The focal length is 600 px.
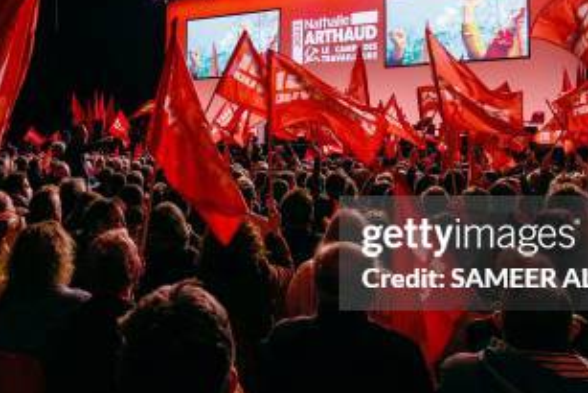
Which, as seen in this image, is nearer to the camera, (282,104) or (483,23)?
(282,104)

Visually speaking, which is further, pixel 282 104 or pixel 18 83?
pixel 282 104

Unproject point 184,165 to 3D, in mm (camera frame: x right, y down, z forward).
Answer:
(-725, -201, 3871)

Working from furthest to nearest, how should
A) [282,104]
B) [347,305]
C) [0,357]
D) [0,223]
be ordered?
[282,104] > [0,223] > [0,357] > [347,305]

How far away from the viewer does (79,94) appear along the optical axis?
66.9ft

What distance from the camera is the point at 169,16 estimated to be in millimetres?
20971

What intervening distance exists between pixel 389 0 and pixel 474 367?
1650 centimetres

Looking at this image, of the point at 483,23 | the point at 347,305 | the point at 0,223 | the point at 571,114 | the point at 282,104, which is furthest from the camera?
the point at 483,23

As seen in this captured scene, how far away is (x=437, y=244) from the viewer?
14.4ft

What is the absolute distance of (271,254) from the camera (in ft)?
13.7

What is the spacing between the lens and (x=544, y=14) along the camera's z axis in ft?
17.2

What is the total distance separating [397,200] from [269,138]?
55.5 inches

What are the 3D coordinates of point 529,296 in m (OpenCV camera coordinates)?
(0.75, 0.31, 2.07)

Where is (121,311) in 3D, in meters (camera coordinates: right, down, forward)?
(-0.69, 0.45, 2.37)

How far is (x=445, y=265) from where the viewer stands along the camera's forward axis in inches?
157

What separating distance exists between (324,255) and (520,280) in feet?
2.18

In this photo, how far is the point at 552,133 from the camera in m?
10.5

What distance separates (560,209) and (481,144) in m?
5.41

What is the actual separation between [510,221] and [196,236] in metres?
2.64

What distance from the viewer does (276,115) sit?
250 inches

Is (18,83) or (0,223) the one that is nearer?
(18,83)

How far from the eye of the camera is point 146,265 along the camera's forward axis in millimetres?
3781

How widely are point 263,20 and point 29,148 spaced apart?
8.48 m
